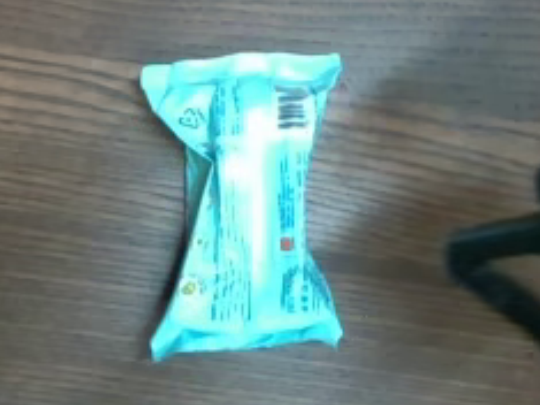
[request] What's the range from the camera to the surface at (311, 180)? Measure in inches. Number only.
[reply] 13
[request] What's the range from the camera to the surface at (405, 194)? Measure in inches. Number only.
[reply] 14
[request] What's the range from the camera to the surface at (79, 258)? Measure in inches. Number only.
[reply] 13
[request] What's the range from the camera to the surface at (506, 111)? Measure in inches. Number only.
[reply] 14
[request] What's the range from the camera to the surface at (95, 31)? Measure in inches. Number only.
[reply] 13
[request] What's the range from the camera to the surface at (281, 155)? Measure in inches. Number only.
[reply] 12
